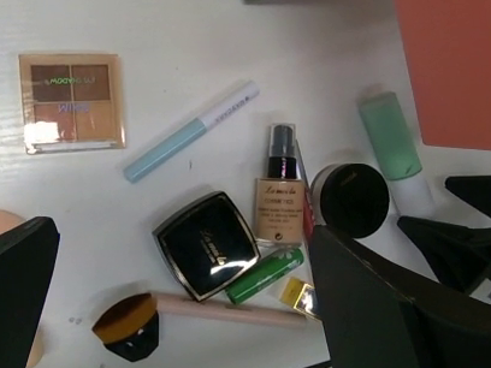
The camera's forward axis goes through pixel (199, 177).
What would the coordinates of the green tube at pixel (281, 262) be in the camera's reference frame (x right, y down, z forward), in mm?
(64, 67, 371)

Measured from the camera, what are the coordinates of the square black compact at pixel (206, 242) along x right, y down, z forward? Please use mm.
(5, 48, 349)

